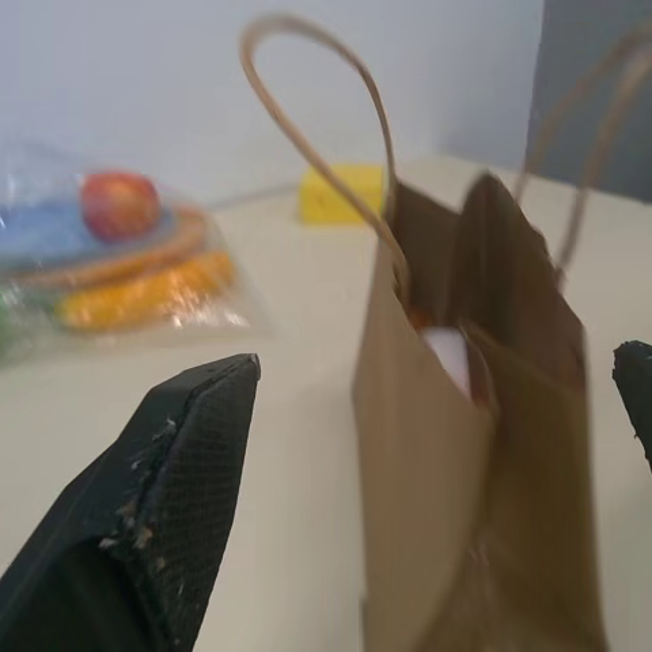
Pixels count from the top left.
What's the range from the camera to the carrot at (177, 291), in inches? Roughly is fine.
approximately 17 in
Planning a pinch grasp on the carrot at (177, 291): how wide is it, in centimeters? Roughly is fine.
approximately 4 cm
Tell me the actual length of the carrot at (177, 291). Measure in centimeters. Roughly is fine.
approximately 14 cm
